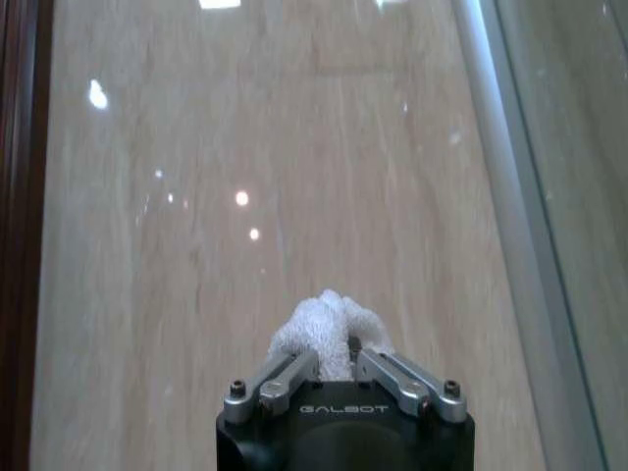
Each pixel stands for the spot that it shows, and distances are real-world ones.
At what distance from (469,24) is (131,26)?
0.419 metres

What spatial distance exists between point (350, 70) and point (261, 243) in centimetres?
19.5

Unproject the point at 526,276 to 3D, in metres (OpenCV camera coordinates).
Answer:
(0.227, 0.028, 0.344)

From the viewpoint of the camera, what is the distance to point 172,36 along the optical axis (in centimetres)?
37.8

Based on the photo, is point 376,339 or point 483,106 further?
point 483,106

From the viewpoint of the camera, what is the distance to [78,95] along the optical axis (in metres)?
0.353

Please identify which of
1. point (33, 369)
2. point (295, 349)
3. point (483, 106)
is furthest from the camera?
point (483, 106)

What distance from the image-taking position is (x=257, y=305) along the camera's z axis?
327 millimetres

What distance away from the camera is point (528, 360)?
338 mm

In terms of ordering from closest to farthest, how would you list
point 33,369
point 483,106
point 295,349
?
point 295,349, point 33,369, point 483,106

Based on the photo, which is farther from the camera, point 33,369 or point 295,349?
point 33,369

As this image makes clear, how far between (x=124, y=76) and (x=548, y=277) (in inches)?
19.41

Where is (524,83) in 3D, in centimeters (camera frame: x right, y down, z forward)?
(24.2, -13.8, 37.0)

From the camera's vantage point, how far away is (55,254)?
319mm

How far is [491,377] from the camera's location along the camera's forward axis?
334 mm

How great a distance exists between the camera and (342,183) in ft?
1.183

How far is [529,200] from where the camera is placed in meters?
0.347

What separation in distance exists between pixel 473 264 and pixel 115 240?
15.16 inches

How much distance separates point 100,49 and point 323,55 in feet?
0.852

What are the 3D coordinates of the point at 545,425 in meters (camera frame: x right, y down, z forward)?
(0.233, 0.141, 0.323)

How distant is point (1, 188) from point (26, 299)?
90mm

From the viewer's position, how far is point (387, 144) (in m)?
0.375

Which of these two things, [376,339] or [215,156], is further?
[215,156]
